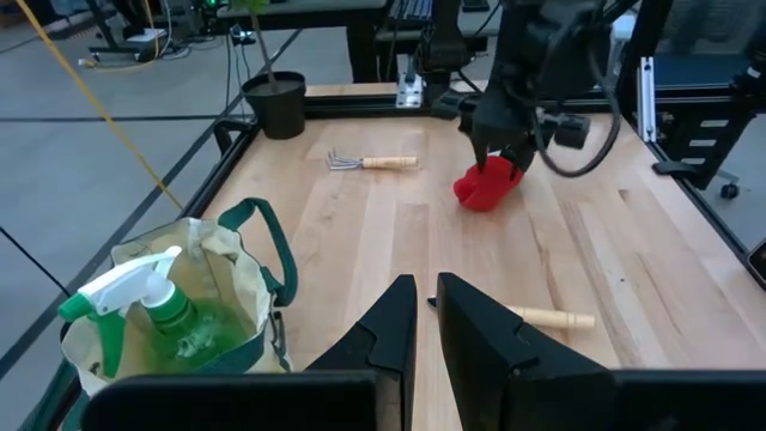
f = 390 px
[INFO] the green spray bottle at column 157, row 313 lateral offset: 8.0 in to the left
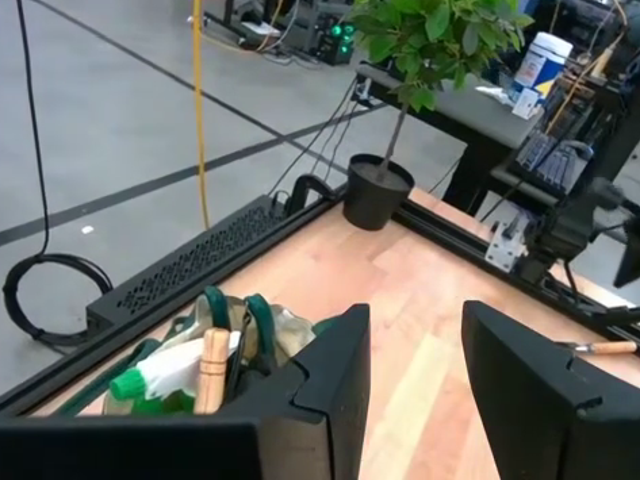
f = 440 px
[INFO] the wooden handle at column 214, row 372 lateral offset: 4.4 in to the left
